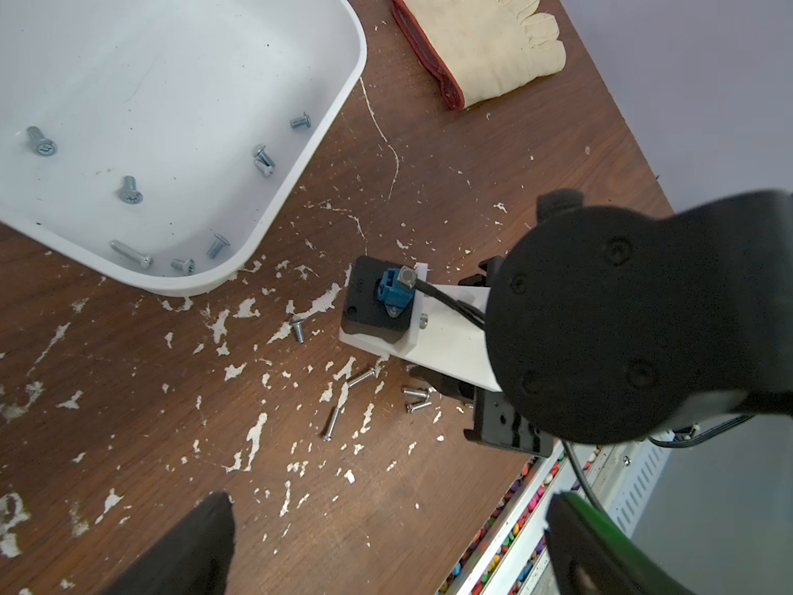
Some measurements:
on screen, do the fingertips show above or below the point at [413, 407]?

In the 2D image, the fingertips are below the point at [413, 407].

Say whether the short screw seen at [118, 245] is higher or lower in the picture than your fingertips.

The short screw seen at [118, 245] is higher in the picture.

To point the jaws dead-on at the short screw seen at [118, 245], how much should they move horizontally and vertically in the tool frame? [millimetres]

The gripper should go 166 mm left and 23 mm up.

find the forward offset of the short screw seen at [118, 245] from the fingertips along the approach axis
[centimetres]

Approximately 14.9 cm.

